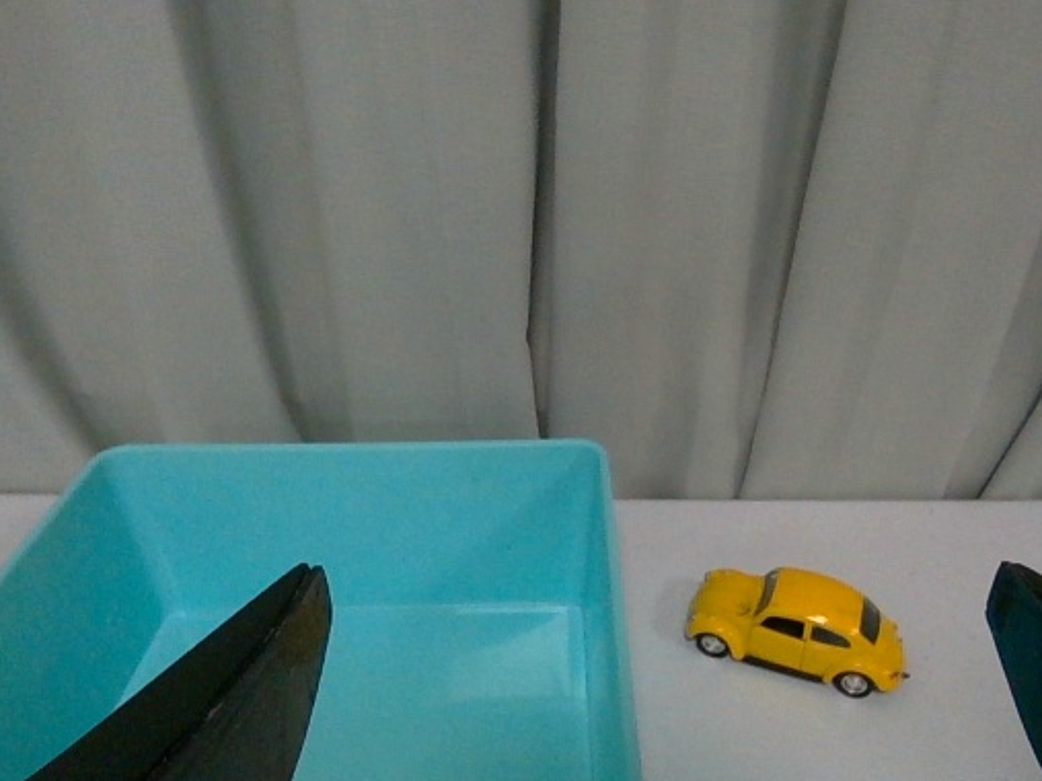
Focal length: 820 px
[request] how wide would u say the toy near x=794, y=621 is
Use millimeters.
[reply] About 50 mm.
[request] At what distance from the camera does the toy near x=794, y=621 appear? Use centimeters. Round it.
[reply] The toy near x=794, y=621 sits about 39 cm away.
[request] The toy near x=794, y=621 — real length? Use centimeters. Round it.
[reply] My estimate is 10 cm.
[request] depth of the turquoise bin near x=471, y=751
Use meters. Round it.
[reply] 0.37 m.
